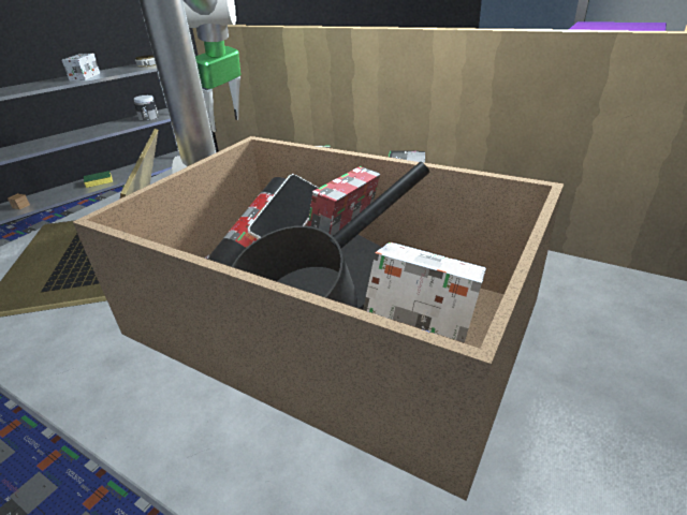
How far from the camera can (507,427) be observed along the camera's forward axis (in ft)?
1.910

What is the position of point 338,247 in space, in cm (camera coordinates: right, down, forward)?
(-0.7, -1.4, 61.8)

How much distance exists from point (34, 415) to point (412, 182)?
2.122 ft

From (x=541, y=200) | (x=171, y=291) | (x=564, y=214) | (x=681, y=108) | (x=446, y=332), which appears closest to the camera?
(x=446, y=332)

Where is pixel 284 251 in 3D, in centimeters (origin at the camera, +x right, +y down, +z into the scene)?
(-9.1, -0.9, 70.3)

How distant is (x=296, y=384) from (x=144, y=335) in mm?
310

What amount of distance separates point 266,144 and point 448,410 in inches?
25.60

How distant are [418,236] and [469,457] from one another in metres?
0.442

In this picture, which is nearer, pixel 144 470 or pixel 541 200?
pixel 144 470

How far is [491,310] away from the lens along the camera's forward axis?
2.520ft

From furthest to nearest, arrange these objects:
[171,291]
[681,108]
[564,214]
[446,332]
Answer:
[564,214], [681,108], [171,291], [446,332]

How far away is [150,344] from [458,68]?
0.863 meters

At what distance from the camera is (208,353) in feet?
2.114

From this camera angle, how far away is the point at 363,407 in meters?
0.516

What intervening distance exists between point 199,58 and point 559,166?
0.871 metres

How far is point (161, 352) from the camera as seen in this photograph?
72.7cm

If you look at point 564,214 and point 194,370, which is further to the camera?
point 564,214

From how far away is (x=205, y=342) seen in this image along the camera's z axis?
2.076ft

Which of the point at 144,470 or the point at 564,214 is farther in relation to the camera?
the point at 564,214

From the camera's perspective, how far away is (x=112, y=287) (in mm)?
696

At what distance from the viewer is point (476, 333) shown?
725 mm

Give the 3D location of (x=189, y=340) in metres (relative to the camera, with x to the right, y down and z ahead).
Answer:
(-0.224, 0.121, 0.655)

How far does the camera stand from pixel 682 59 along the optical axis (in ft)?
2.681
